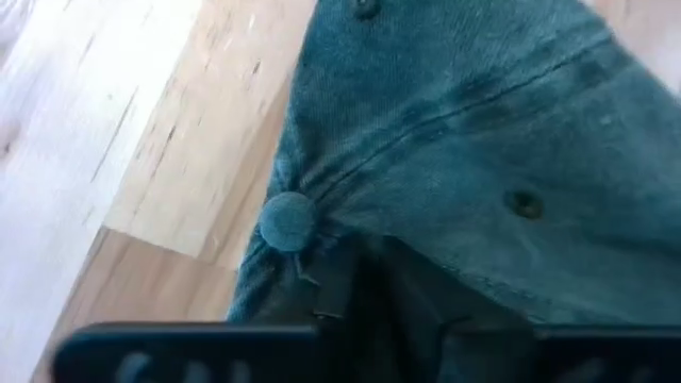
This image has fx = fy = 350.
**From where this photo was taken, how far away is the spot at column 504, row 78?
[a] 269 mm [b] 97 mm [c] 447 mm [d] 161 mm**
b

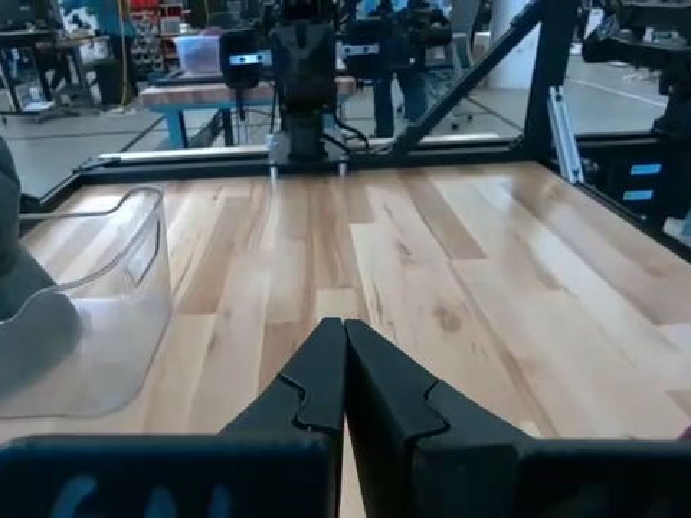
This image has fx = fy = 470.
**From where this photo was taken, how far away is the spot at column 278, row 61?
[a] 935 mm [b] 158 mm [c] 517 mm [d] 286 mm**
c

